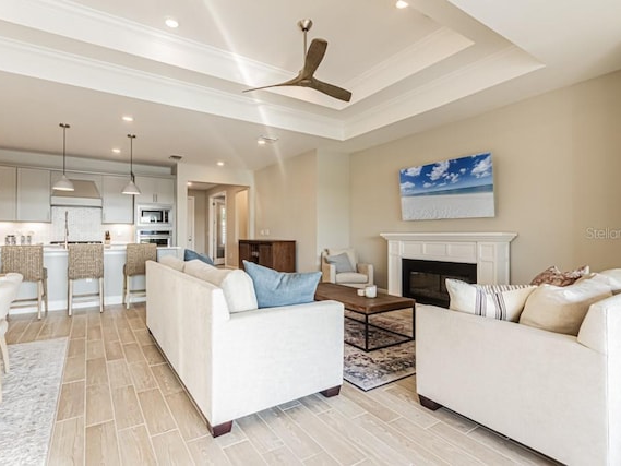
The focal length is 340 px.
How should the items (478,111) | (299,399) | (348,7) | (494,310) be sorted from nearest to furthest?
(494,310) < (299,399) < (348,7) < (478,111)

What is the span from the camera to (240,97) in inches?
172

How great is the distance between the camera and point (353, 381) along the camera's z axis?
2.62 metres

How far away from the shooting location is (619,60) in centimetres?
319

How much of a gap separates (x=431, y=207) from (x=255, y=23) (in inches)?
130

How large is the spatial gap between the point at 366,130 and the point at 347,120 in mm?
412

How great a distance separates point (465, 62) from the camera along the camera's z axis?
3.66m

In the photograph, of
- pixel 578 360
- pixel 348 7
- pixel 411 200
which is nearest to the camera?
pixel 578 360

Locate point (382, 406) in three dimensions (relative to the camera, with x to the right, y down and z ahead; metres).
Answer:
(0.47, 1.14, 2.25)

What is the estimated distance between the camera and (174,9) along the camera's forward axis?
9.69 ft

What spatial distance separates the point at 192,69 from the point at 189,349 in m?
2.91

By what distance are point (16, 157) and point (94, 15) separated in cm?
472

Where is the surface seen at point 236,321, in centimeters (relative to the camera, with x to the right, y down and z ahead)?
(-42, 50, 192)

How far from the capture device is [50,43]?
9.99 ft

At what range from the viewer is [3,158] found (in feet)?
19.9

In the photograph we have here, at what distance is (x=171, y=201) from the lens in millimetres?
7278

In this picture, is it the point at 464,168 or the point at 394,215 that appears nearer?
the point at 464,168

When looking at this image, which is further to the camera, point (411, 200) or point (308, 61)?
point (411, 200)

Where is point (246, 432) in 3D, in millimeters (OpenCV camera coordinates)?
(-372, 1150, 1950)

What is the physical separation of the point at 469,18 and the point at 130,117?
12.9 ft

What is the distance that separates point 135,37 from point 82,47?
48 cm

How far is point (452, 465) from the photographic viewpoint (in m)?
1.69

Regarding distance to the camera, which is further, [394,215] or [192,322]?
[394,215]
